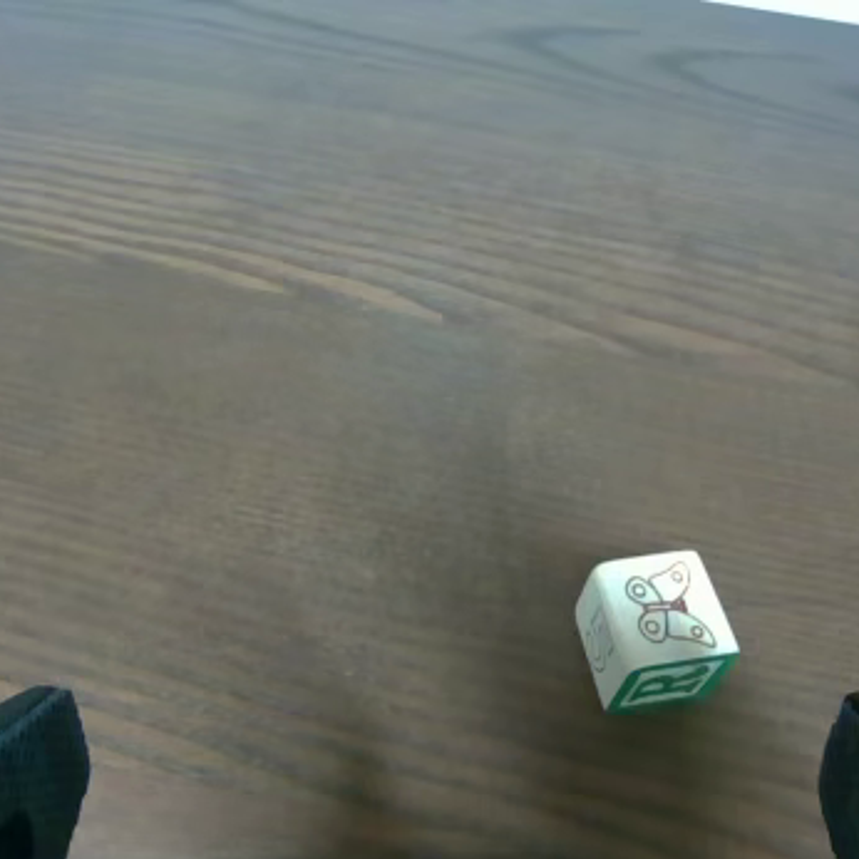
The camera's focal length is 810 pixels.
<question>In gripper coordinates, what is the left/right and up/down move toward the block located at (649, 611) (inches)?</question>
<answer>Right 2.0 inches, down 2.2 inches.</answer>
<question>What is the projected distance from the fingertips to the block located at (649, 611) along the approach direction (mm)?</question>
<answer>94 millimeters.</answer>
